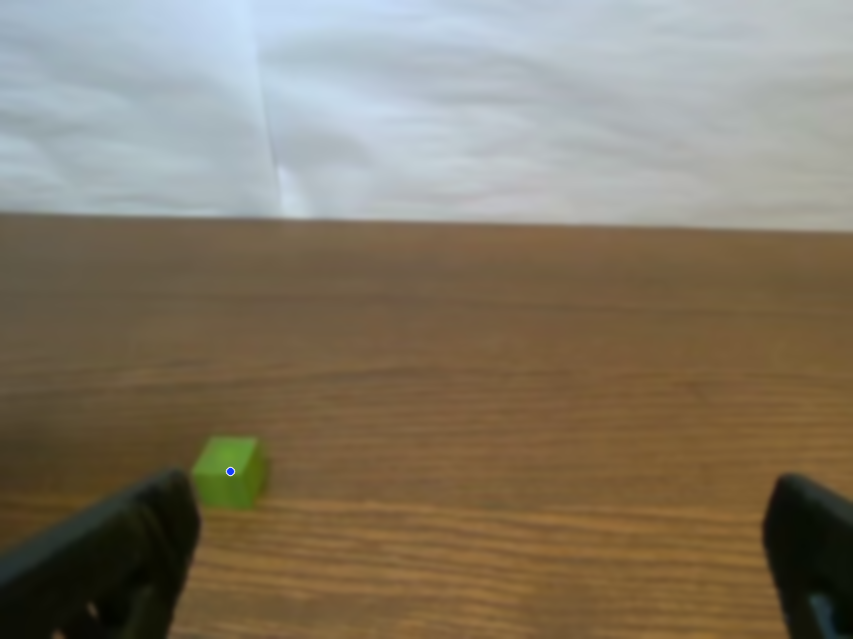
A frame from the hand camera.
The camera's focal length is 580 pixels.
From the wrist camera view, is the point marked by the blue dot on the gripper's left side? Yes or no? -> Yes
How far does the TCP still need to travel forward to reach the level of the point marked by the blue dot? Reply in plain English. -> That'd be 15.5 cm.
